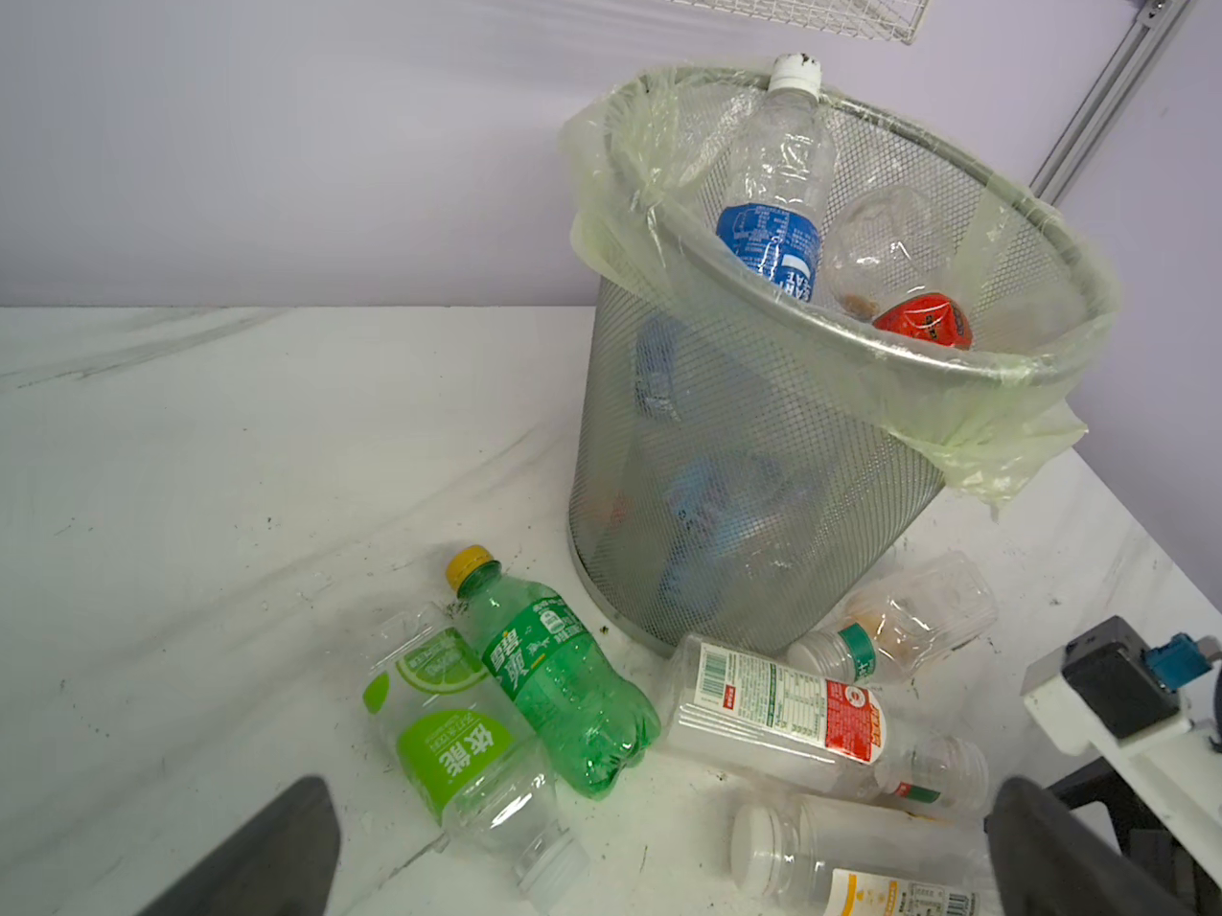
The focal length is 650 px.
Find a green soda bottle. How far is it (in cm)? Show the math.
Location: (593, 719)
Endpoints: (452, 560), (628, 766)
Span in pixels = √((628 − 452)² + (766 − 560)²) = 271 px
Actual span ≈ 15.9 cm
Distance from the camera = focal length × actual span / span in pixels = 650 × 15.9 / 271 = 38.1 cm
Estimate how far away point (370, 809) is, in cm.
34.9
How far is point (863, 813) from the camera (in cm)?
37.3
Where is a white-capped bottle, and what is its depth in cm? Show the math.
Location: (778, 172)
Endpoints: (728, 164), (831, 181)
Span in pixels = √((831 − 728)² + (181 − 164)²) = 104 px
Actual span ≈ 7.2 cm
Distance from the camera = focal length × actual span / span in pixels = 650 × 7.2 / 104 = 45.0 cm
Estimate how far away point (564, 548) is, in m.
0.49
